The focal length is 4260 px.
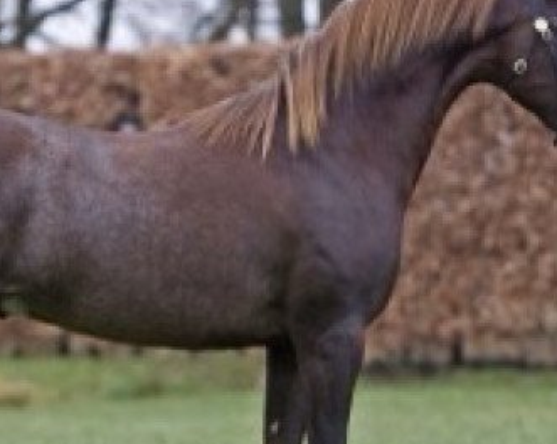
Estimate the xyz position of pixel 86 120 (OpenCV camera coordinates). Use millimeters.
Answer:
(-1996, -1059, 44298)

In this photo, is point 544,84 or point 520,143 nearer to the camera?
point 544,84

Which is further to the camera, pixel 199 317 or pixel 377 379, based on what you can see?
pixel 377 379

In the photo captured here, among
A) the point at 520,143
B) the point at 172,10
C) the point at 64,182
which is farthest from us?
the point at 172,10

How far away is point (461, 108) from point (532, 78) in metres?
25.7

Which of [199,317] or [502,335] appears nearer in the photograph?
[199,317]

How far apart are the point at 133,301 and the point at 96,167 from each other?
19.3 inches

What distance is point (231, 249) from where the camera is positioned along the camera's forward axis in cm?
1501

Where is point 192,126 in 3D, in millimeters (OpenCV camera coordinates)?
(-315, -350, 15658)

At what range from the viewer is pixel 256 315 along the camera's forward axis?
15.1 meters

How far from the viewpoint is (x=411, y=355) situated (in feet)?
139

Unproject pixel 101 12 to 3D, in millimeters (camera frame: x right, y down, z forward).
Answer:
(-2697, -3197, 65000)

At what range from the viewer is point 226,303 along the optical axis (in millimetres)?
15028

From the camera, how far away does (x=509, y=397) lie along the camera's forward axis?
38.7m

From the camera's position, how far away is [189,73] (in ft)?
141

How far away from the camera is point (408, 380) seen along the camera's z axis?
42.4 m

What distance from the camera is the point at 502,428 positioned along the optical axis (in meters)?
32.8

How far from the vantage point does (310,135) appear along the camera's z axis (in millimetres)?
15423

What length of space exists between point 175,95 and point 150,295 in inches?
1116

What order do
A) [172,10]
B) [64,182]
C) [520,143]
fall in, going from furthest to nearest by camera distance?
[172,10], [520,143], [64,182]

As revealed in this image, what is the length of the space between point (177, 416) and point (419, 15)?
21118 mm

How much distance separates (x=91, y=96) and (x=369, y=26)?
2852cm

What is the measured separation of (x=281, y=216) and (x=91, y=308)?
76 centimetres
